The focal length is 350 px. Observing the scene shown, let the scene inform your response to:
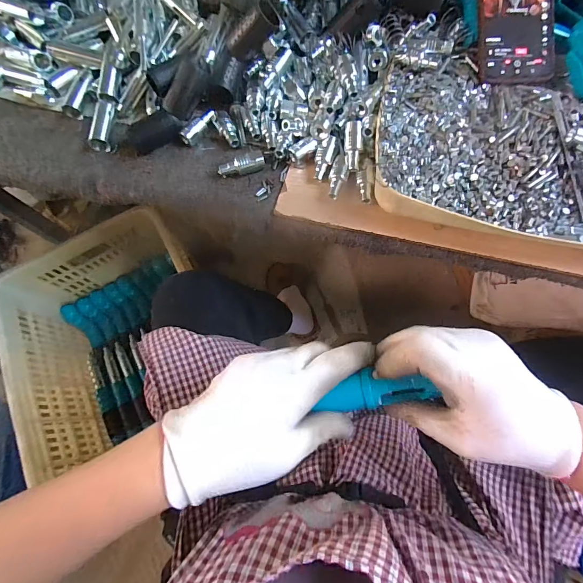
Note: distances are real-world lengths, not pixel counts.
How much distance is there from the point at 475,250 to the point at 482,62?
206 mm

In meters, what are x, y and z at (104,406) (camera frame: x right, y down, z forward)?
(-0.430, 0.261, 0.867)

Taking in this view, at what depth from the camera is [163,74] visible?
15.94 inches

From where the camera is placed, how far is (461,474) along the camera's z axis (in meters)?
0.426

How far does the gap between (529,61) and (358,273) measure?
680 mm

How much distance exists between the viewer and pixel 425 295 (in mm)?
969

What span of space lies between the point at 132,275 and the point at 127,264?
0.111 ft

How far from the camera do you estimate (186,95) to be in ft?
1.357

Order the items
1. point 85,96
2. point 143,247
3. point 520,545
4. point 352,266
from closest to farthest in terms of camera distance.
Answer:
point 520,545 < point 85,96 < point 143,247 < point 352,266

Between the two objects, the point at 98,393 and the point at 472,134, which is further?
the point at 98,393

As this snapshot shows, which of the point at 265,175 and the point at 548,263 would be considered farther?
the point at 265,175

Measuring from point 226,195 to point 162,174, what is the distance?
91mm

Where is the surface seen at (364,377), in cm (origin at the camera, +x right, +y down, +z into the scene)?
(5.6, 6.3, 26.2)

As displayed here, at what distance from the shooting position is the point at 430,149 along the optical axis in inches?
13.06

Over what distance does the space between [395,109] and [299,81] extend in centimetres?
13.7

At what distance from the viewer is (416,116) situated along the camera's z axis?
0.342 m

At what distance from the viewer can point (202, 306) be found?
554 millimetres

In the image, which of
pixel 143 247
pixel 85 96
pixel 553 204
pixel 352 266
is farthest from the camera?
pixel 352 266

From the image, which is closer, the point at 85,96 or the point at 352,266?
the point at 85,96

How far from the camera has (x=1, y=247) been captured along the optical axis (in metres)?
1.098

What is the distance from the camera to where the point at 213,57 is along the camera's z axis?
1.346 ft

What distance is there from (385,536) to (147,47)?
548 millimetres

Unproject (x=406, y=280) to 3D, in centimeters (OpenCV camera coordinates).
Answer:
(33.2, -3.4, 97.7)
